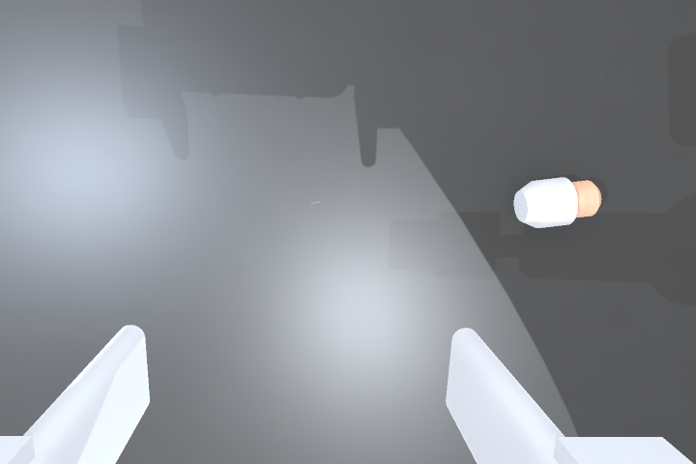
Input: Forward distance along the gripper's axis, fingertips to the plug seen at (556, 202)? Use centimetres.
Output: About 9.4 centimetres.
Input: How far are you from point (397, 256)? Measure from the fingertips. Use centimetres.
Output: 13.0 centimetres from the fingertips.
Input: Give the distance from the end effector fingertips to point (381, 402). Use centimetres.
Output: 15.6 centimetres from the fingertips.
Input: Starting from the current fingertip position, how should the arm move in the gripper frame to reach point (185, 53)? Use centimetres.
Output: 5.6 centimetres left, 9.6 centimetres up and 12.7 centimetres forward to get there.
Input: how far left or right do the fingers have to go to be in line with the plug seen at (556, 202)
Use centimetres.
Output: Estimate: 11.8 centimetres right.
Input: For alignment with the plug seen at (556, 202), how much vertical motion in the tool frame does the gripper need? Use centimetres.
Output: Go 2.7 centimetres up.
